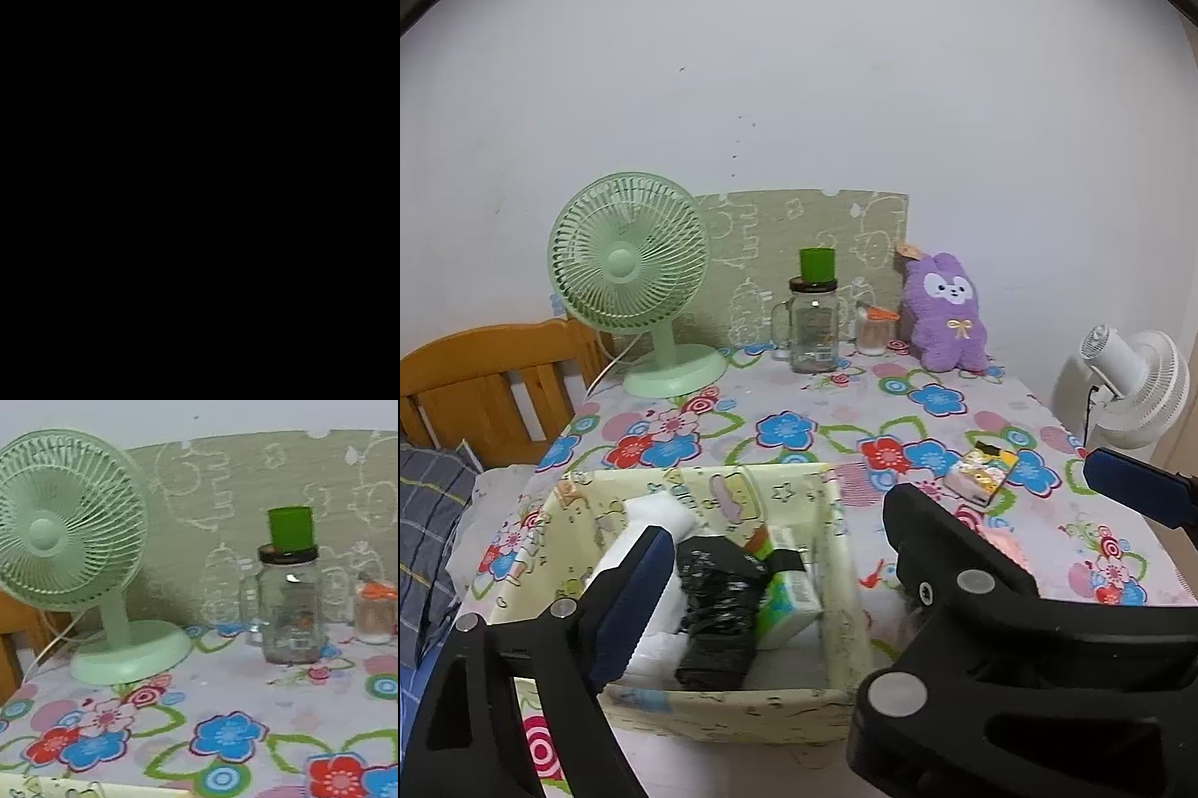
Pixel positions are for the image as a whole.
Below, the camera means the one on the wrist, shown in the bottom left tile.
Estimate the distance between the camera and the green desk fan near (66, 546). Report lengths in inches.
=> 19.0 inches
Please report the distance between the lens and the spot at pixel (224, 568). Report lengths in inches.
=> 27.4 inches
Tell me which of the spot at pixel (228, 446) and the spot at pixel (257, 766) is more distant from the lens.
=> The spot at pixel (228, 446)
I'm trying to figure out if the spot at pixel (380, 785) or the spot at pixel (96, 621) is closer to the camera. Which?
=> The spot at pixel (380, 785)
